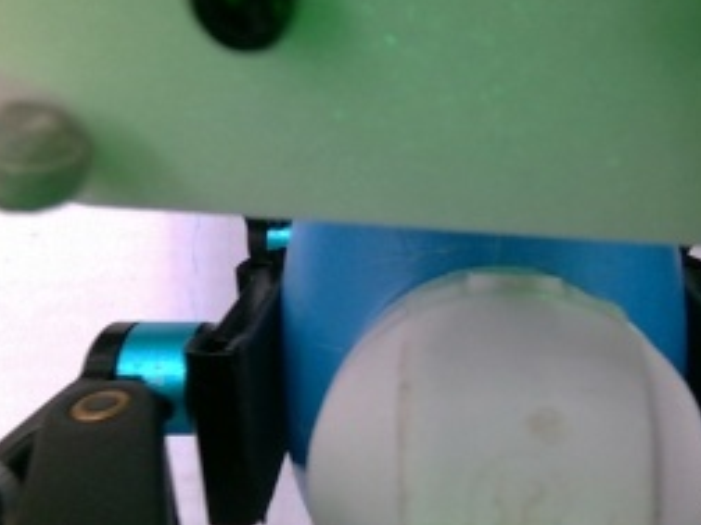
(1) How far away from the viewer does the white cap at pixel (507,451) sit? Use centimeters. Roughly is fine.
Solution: 5 cm
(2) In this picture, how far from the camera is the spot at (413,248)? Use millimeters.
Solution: 76 mm
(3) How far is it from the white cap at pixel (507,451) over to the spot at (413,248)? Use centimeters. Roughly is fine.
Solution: 3 cm
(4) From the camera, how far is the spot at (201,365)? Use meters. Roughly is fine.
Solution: 0.08 m
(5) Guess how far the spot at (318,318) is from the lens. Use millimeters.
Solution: 84 mm
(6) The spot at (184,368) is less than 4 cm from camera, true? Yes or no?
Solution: no
